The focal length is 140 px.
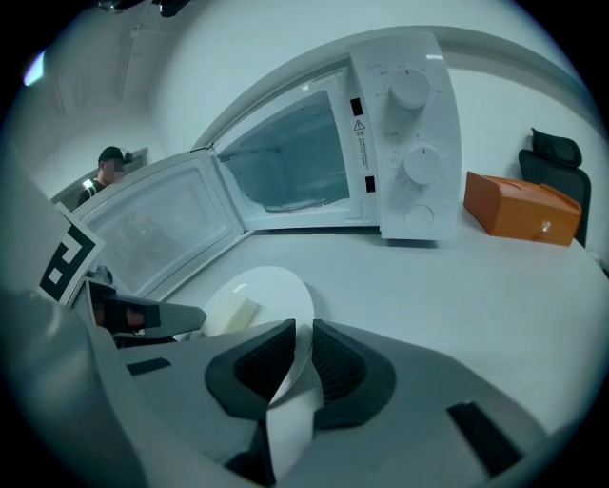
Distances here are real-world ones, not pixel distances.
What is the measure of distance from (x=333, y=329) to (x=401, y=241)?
0.175 m

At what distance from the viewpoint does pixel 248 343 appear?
6.9 centimetres

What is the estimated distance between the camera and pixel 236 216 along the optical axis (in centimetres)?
35.2

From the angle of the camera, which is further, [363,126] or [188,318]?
[363,126]

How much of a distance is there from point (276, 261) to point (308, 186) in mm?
367

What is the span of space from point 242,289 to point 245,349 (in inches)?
4.19

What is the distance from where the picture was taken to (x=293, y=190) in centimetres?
53.3

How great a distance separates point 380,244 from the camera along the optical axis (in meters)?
0.207

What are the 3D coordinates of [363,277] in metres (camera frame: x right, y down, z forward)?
(0.070, 0.036, 0.164)

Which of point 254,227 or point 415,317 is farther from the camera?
point 254,227

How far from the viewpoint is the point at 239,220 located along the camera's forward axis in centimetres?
36.1

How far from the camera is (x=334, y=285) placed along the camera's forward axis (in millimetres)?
167

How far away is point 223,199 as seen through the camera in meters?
0.318

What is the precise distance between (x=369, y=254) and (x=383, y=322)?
0.344 ft

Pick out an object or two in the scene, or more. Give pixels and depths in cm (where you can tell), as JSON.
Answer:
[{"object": "plate", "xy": [270, 292], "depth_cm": 14.9}, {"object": "person", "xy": [112, 163]}]

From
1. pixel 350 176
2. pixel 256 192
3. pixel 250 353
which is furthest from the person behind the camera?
pixel 256 192

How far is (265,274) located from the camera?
158mm

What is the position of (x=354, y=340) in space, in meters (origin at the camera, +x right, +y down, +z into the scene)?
(0.029, 0.055, 0.074)
